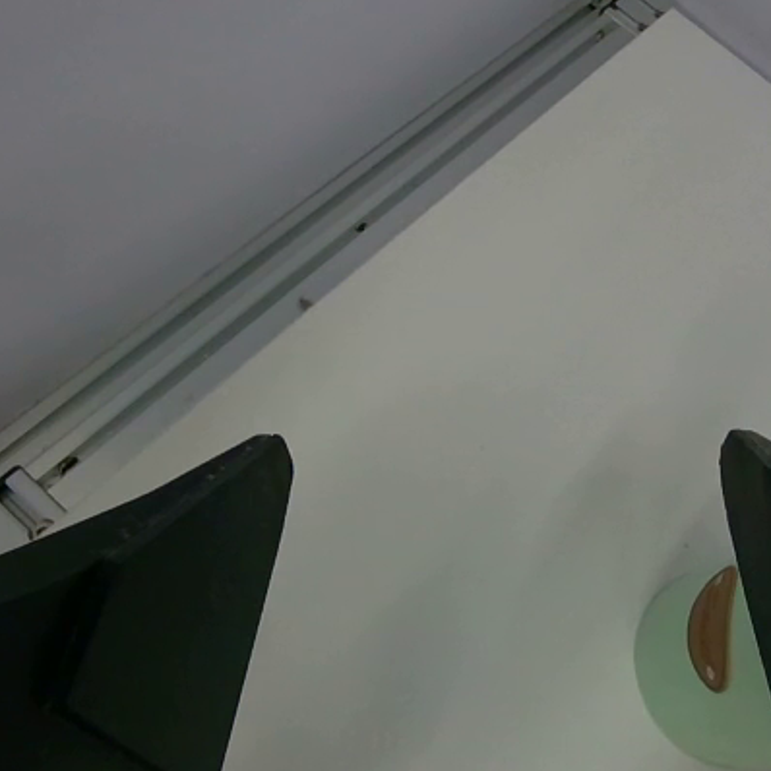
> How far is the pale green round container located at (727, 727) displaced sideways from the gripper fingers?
10.3cm right
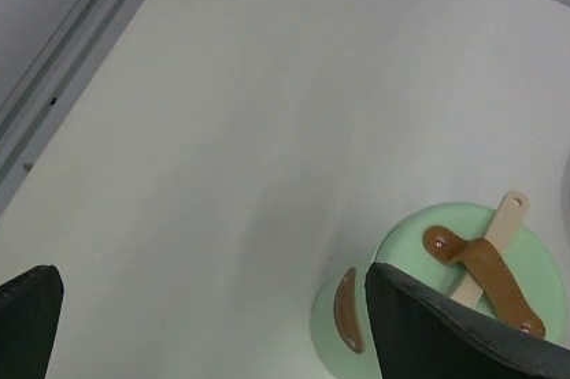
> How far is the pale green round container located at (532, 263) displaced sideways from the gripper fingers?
18.3cm right
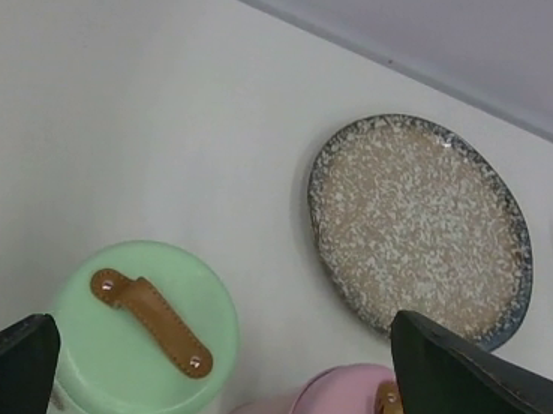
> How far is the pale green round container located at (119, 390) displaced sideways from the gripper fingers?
5.4cm left
